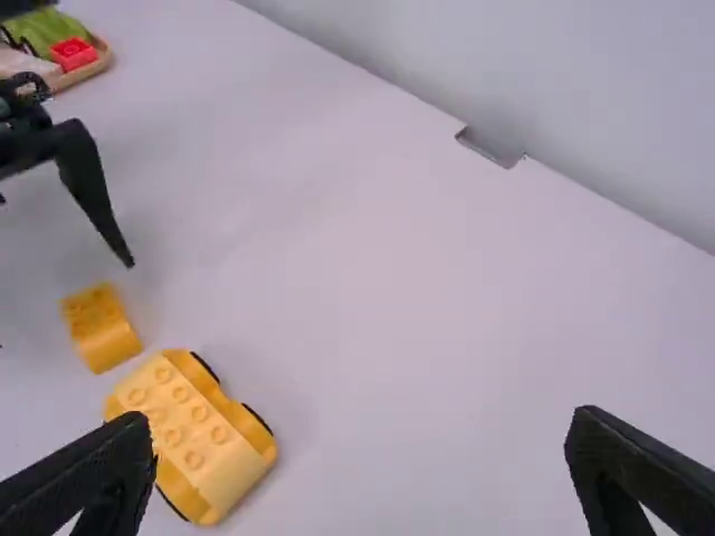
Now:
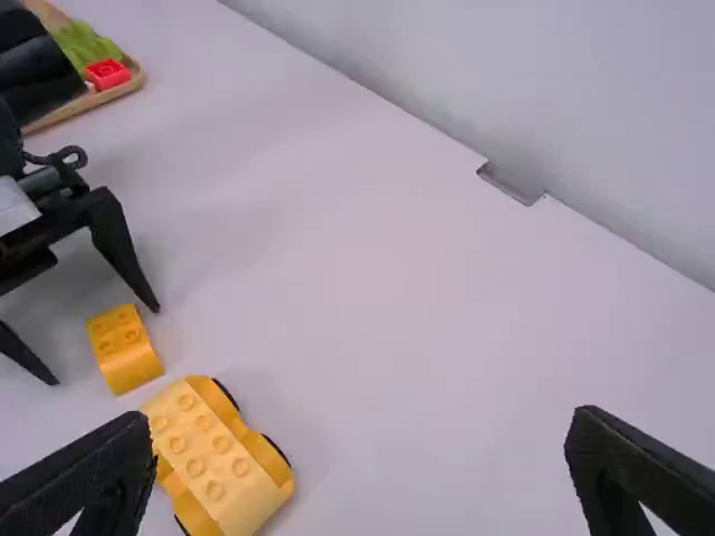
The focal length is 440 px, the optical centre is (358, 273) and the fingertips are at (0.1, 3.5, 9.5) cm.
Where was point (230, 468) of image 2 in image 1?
[210, 437]
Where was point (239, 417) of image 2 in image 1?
[219, 388]
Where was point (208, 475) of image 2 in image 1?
[187, 444]
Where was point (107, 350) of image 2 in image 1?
[83, 328]
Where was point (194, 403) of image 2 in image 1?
[172, 376]
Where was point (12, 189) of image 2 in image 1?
out of view
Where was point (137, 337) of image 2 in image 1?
[115, 316]
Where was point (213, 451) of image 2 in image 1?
[192, 421]
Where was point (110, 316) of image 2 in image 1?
[85, 296]
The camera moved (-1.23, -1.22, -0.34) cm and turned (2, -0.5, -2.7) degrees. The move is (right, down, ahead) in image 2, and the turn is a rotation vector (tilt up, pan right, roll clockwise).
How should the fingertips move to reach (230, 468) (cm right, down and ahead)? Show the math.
Match in image 1: (210, 437)
Lens distortion: small
With the camera's turn undone = (210, 437) rotated by (-2, 0.5, 2.7) degrees = (204, 447)
Shift in x = 204 - 230 = -26 px
Pixels from centre = 204 - 358 = -154 px
Depth = (focal length * move right - pixels from centre * move ahead) / shift = (440 * (-1.23) - (-154) * (-0.34)) / (-26) = (-541.2 - 52.36) / (-26) = -593.56 / (-26) = 22.8 cm
Right of the camera ≈ -6.7 cm
Down from the camera ≈ 10.3 cm
From the fingertips = (right, down, depth) - fingertips = (-6.7, 10.3, 22.8) - (0.1, 3.5, 9.5) = (-6.8, 6.8, 13.3) cm
Between the fingers? no
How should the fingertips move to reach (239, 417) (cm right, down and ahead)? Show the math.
Match in image 1: (219, 388)
Lens distortion: small
With the camera's turn undone = (219, 388) rotated by (-2, 0.5, 2.7) degrees = (216, 398)
Shift in x = 216 - 239 = -23 px
Pixels from centre = 216 - 358 = -142 px
Depth = (focal length * move right - pixels from centre * move ahead) / shift = (440 * (-1.23) - (-142) * (-0.34)) / (-23) = (-541.2 - 48.28) / (-23) = -589.48 / (-23) = 25.6 cm
Right of the camera = (x - centre x) * depth / focal length = (239 - 358) * 25.6 / 440 = -6.9 cm
Down from the camera = (y - centre y) * depth / focal length = (417 - 273) * 25.6 / 440 = 8.4 cm
From the fingertips = (right, down, depth) - fingertips = (-6.9, 8.4, 25.6) - (0.1, 3.5, 9.5) = (-7.0, 4.9, 16.1) cm
Between the fingers? no
